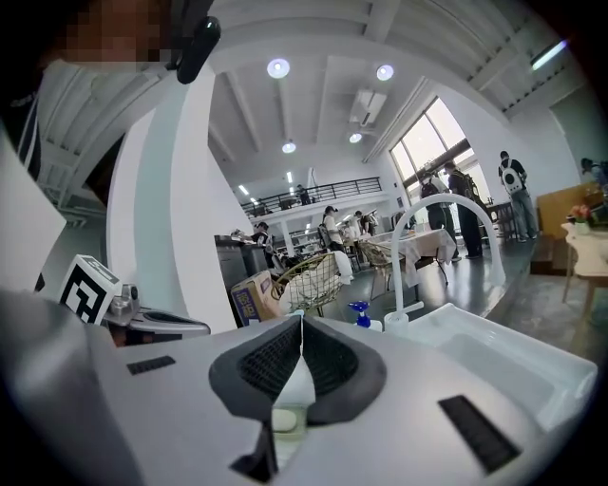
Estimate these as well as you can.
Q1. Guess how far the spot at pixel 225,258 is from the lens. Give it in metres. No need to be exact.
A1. Around 0.9 metres

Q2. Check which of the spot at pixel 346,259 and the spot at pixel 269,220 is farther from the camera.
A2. The spot at pixel 269,220

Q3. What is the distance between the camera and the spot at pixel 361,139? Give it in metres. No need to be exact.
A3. Around 5.5 metres

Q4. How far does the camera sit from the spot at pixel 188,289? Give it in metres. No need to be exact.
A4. Around 0.3 metres

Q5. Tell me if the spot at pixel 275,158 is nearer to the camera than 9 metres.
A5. Yep

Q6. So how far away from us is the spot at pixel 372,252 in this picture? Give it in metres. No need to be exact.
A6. Around 1.3 metres

